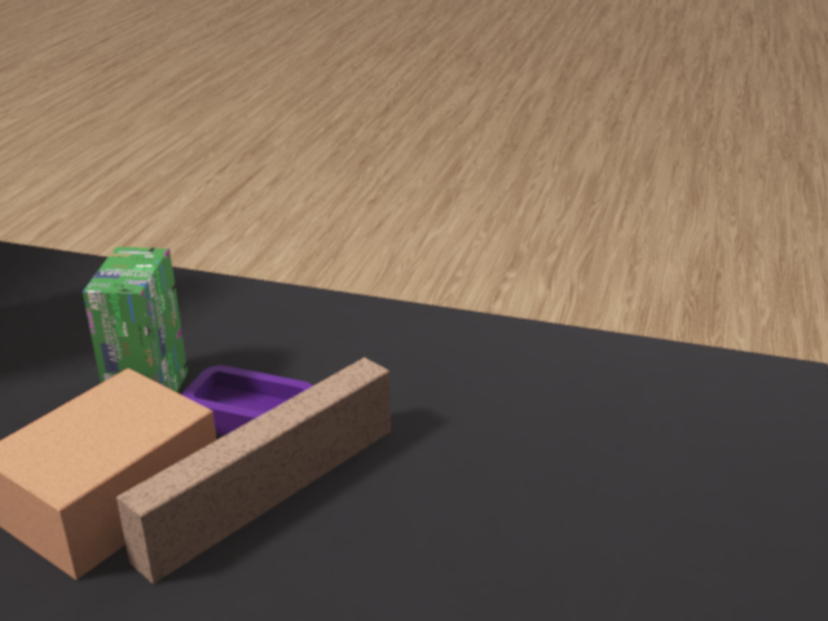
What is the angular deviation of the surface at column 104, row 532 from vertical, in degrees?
0 deg

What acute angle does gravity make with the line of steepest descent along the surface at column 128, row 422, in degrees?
90 deg

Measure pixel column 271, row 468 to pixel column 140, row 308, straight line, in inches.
4.7 inches

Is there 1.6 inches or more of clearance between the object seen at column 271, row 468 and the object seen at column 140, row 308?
yes

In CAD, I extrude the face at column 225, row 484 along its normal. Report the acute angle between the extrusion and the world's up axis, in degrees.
90 deg

